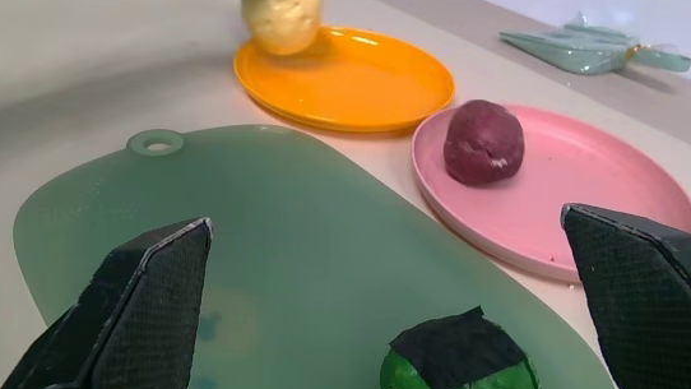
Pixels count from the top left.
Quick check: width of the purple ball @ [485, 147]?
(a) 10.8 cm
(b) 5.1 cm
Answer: b
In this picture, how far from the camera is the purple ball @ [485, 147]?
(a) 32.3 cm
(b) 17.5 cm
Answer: a
